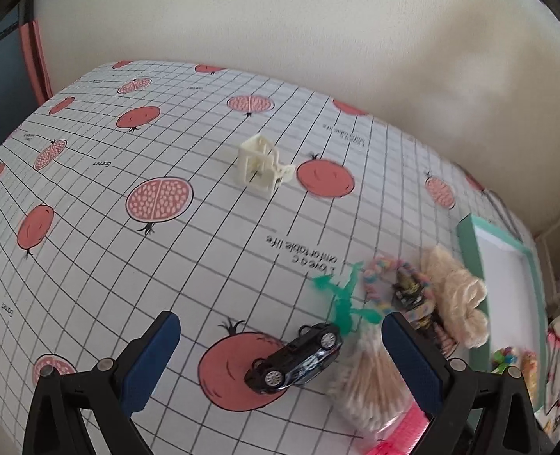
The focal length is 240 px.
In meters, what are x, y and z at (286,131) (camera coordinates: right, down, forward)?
(0.008, -0.120, 0.283)

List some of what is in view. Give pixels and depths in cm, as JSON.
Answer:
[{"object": "toy car", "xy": [296, 361], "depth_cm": 13.0}]

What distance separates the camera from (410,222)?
0.845ft

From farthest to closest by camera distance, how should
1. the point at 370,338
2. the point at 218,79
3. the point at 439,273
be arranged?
the point at 218,79
the point at 439,273
the point at 370,338

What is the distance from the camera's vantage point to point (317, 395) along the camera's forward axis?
0.14 metres

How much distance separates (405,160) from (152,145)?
35.0 centimetres

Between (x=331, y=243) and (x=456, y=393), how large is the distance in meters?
0.17

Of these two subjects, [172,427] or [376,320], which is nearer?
[172,427]

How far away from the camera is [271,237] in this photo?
0.20 metres

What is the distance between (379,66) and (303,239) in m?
0.38

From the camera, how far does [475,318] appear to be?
15.0cm

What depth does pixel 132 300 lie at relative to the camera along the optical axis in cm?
14.1

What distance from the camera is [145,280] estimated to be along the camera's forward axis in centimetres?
15.1

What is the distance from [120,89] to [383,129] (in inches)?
17.38

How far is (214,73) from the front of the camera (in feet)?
1.10

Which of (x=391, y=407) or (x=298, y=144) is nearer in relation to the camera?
(x=391, y=407)

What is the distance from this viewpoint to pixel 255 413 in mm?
123

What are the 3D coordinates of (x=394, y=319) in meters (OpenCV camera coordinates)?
(0.049, 0.038, 0.088)
